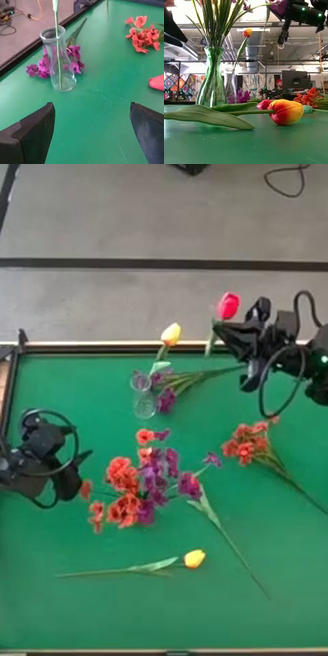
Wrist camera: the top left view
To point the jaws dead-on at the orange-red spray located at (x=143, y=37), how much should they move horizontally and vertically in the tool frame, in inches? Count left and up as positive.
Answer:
(-6.6, +1.4)
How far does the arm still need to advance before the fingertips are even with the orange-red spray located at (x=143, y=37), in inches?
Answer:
13.3
